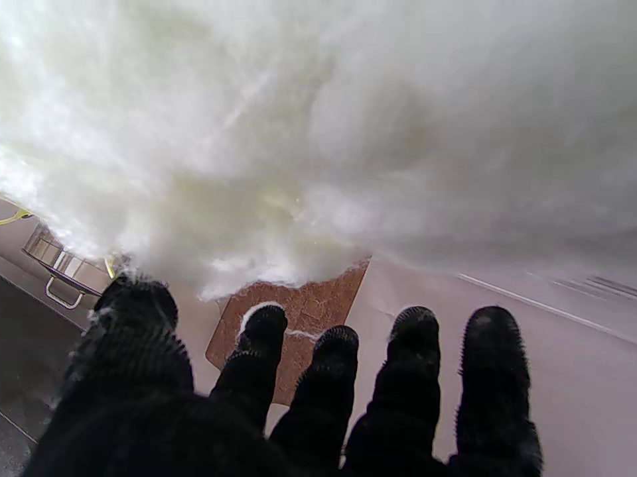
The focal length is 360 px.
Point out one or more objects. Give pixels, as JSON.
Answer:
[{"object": "white pillow", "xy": [306, 132]}]

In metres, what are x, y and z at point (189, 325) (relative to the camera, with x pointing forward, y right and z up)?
(0.502, -0.185, -0.125)

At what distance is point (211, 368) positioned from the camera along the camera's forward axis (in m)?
0.481

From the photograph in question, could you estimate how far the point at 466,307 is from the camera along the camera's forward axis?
1.471 feet

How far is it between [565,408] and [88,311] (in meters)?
0.655

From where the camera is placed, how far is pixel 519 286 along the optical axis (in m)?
0.443

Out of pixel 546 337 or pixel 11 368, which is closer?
pixel 546 337

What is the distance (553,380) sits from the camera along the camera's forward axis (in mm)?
418

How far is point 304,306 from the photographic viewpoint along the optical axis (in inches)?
18.71

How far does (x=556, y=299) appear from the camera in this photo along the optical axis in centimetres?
43.3

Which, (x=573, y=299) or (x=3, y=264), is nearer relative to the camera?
(x=573, y=299)

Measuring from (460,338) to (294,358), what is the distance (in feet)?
0.666

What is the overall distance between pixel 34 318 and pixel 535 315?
73.1 centimetres

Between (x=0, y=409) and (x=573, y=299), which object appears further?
(x=0, y=409)

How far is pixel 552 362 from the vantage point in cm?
42.3

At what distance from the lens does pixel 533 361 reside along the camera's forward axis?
42.5 cm

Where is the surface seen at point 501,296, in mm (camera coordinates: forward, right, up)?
(446, 217, -70)

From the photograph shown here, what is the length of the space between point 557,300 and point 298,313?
11.96 inches
